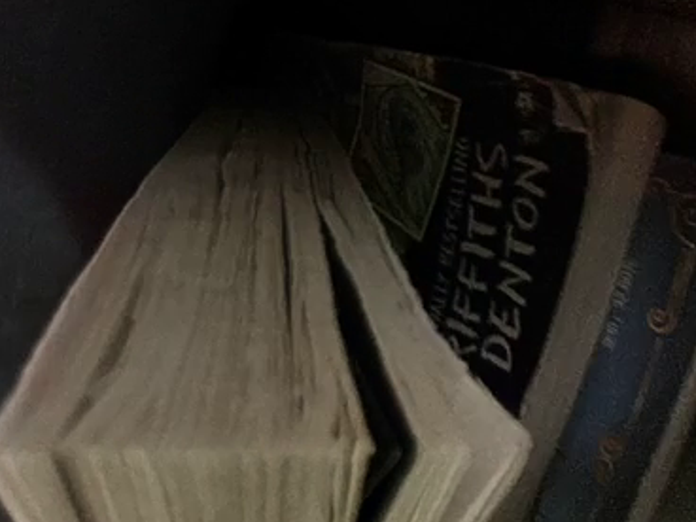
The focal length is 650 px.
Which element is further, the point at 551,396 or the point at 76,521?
the point at 551,396

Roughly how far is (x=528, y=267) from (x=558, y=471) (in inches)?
2.28

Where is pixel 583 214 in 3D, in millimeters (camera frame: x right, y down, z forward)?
(48, -9, 127)

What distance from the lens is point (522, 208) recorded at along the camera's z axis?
0.453 feet

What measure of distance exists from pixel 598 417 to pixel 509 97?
78 mm

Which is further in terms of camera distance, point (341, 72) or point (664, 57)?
point (341, 72)

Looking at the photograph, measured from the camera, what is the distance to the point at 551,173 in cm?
13.1

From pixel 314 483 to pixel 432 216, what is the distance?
113mm

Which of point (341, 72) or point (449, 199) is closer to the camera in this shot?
point (449, 199)

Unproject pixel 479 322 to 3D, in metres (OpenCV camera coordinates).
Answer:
(0.031, 0.014, 0.150)

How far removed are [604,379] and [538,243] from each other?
0.039 metres

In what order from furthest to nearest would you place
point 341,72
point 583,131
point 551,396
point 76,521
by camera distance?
point 341,72 > point 551,396 > point 583,131 > point 76,521

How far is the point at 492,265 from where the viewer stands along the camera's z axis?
146mm

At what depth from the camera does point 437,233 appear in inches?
6.25

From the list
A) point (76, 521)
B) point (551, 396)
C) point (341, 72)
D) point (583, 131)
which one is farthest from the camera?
point (341, 72)

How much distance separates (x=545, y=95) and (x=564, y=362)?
0.193ft

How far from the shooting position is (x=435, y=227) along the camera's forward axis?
0.159 meters

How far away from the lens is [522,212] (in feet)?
0.453

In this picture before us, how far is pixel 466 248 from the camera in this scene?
15.2 cm

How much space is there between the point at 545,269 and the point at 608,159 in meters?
0.027

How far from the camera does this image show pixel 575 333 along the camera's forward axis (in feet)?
0.459

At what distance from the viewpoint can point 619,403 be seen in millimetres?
143

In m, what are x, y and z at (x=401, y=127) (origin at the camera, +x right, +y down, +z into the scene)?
(0.014, -0.034, 0.167)
